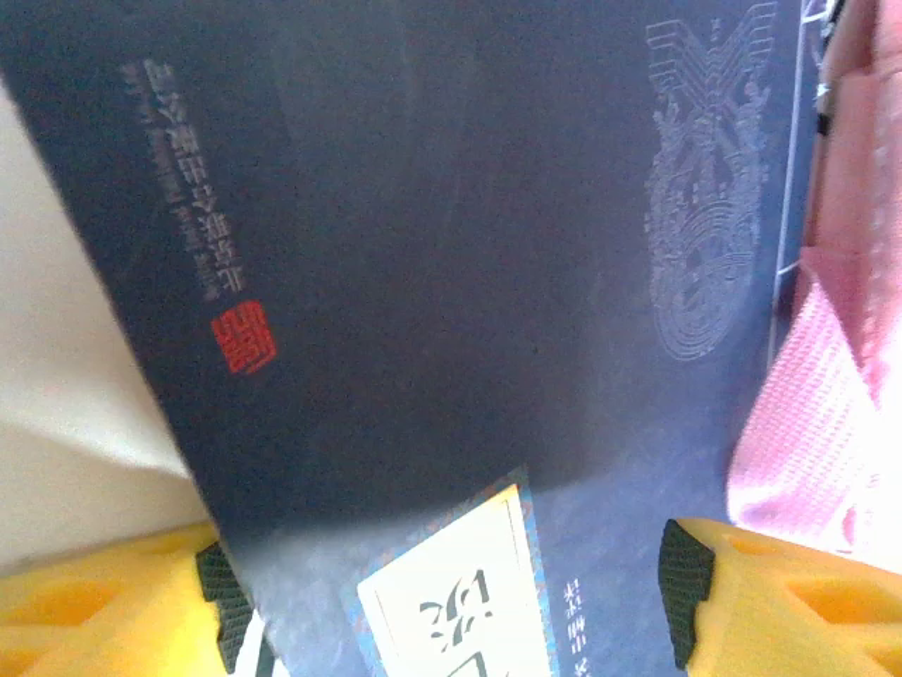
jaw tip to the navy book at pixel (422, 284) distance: 2 inches
